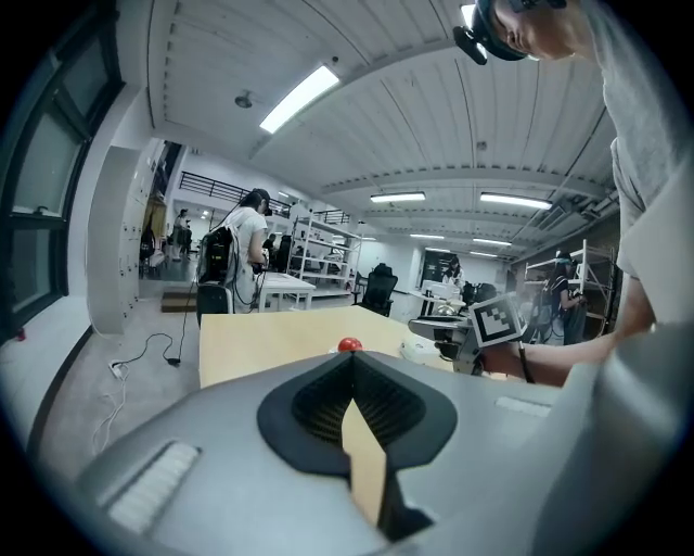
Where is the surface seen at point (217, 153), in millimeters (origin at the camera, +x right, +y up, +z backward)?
(-2299, 2080, -2025)

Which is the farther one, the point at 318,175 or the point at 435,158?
the point at 318,175

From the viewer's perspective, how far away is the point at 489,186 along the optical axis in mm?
2147

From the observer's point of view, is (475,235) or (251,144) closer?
(251,144)

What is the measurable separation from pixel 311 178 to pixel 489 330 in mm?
4105

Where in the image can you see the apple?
(348, 346)

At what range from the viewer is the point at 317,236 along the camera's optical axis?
364.4cm

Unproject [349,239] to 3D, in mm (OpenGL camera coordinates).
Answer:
(48, 973, -4838)

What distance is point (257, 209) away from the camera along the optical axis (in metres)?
1.18

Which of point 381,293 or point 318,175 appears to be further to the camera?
point 318,175

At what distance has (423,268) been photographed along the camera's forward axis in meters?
5.08

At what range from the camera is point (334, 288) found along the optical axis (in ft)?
15.46

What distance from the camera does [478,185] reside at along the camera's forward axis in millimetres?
2253

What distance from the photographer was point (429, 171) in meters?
2.32

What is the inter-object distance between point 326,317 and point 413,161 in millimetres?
2702

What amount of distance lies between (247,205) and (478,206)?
432.0cm

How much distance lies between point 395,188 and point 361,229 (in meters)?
2.24

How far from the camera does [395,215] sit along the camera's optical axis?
453.2 cm
